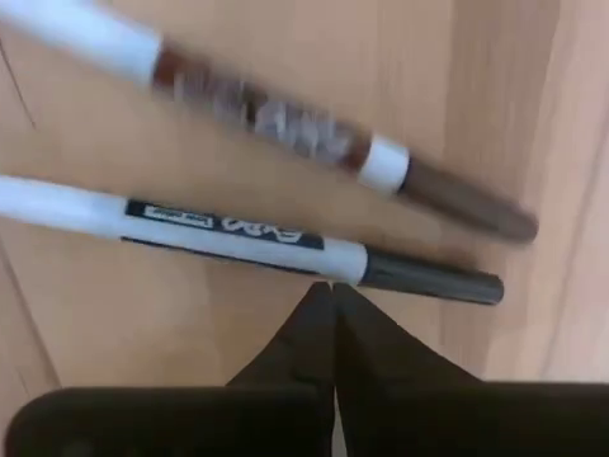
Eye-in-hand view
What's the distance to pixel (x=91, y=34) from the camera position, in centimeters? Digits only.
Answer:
7.9
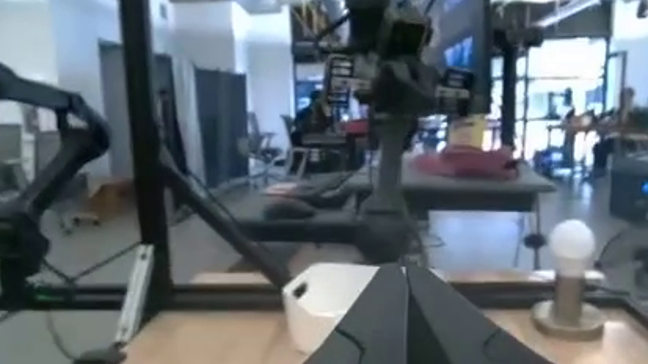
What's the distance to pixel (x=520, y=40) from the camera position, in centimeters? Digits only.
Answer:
134.3
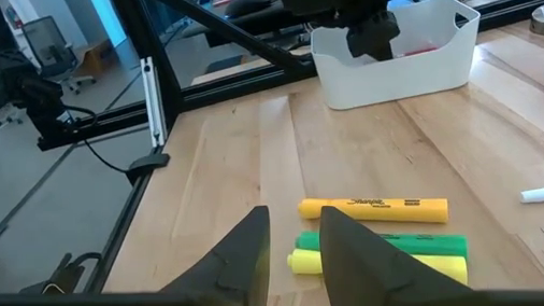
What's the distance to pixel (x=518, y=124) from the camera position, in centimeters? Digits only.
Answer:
35.0
